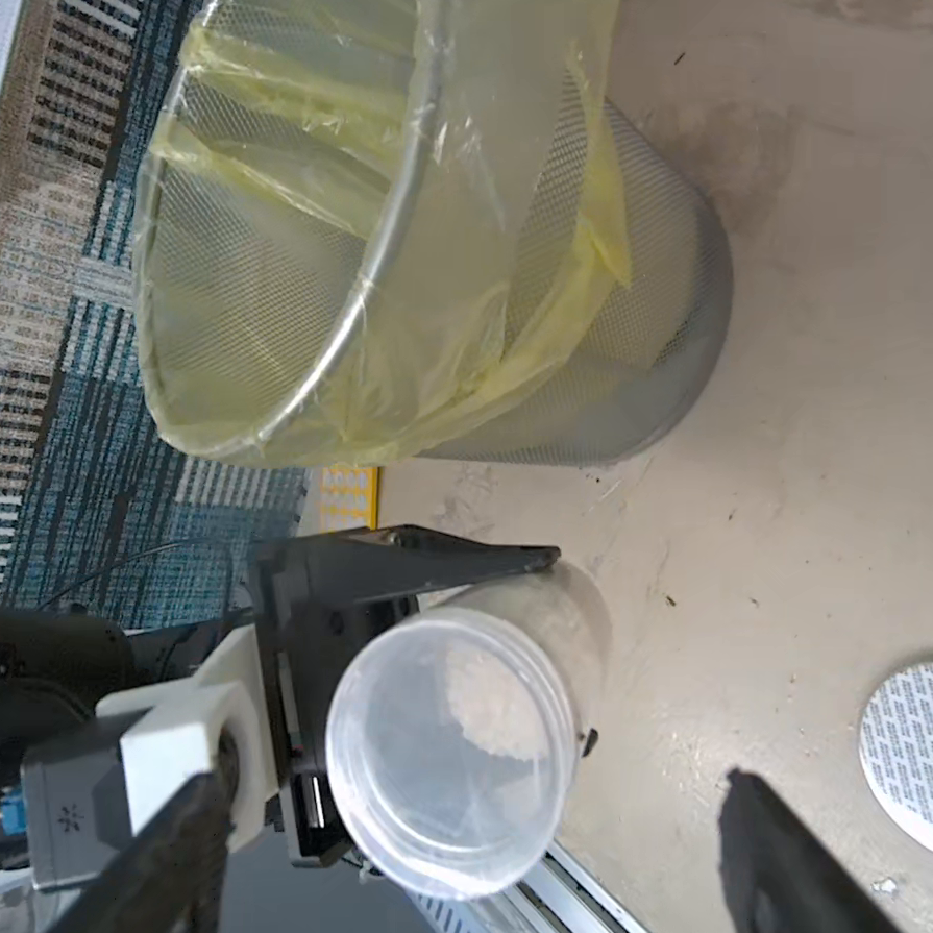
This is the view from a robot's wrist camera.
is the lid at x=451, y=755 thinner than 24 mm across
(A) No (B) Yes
A

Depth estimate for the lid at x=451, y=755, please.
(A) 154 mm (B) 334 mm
A

